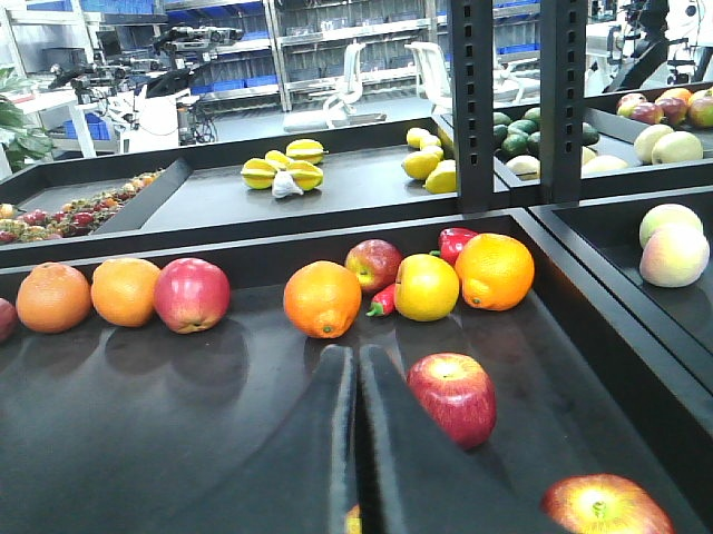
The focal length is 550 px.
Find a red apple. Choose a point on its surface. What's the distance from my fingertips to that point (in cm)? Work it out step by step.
Where the fingertips would meet: at (360, 387), depth ≈ 12.0 cm
Red apple: at (449, 383), depth ≈ 44.9 cm
Forward = object depth - fingertip depth = 44.9 - 12.0 = 32.9 cm
Right of the fingertips ≈ 7.3 cm
Down from the fingertips ≈ 7.8 cm
Straight-line distance = √(forward² + right² + down²) = √(32.9² + 7.3² + 7.8²) = 34.6 cm
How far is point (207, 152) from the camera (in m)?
1.558
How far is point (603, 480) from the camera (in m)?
0.333
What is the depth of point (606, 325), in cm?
51.1
